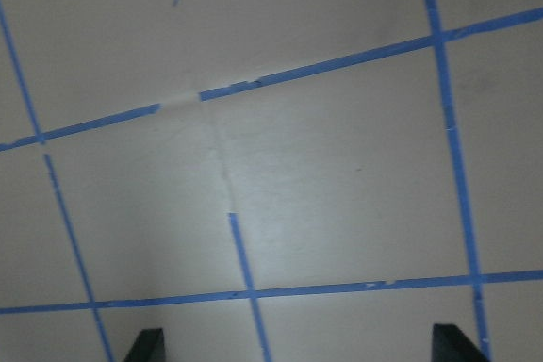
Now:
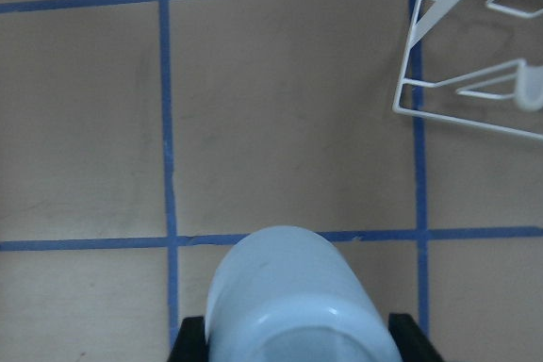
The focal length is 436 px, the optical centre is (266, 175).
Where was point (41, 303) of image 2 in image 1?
[309, 127]
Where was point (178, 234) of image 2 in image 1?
[444, 29]
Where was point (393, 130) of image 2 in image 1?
out of view
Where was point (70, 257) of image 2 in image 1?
[330, 78]
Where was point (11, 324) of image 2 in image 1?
[284, 153]
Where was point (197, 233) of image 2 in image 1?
[465, 23]
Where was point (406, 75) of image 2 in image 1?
out of view
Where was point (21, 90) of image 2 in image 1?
out of view
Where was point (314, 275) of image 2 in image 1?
out of view
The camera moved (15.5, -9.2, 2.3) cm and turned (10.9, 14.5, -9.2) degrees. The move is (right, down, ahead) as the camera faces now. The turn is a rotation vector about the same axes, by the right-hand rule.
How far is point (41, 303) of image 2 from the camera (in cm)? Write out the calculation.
Same point in image 1: (309, 127)
Lens distortion: small
With the camera's turn undone = (309, 127) rotated by (-10.9, -14.5, 9.2) degrees = (199, 209)
Shift in x = 199 - 41 = 158 px
Pixels from centre = 199 - 266 = -67 px
Depth = (focal length × move right - pixels from centre × move ahead) / shift = (436 × 15.5 - (-67) × 2.3) / 158 = (6758 - (-154.1)) / 158 = 6912.1 / 158 = 43.7 cm
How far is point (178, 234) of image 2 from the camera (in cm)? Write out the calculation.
Same point in image 1: (444, 29)
Lens distortion: small
With the camera's turn undone = (444, 29) rotated by (-10.9, -14.5, 9.2) degrees = (333, 142)
Shift in x = 333 - 178 = 155 px
Pixels from centre = 333 - 266 = 67 px
Depth = (focal length × move right - pixels from centre × move ahead) / shift = (436 × 15.5 - 67 × 2.3) / 155 = (6758 - 154.1) / 155 = 6603.9 / 155 = 42.6 cm
